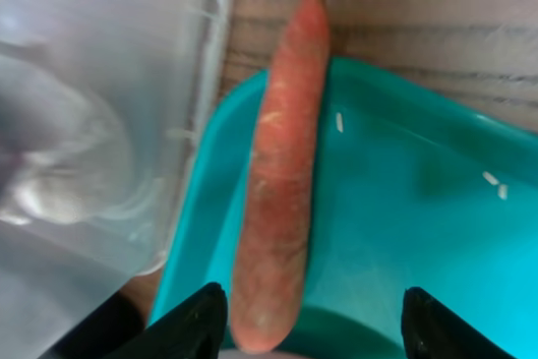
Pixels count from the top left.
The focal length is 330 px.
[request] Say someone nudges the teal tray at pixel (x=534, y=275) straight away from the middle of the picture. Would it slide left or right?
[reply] right
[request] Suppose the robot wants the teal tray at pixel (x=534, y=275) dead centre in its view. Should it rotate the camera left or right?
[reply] right
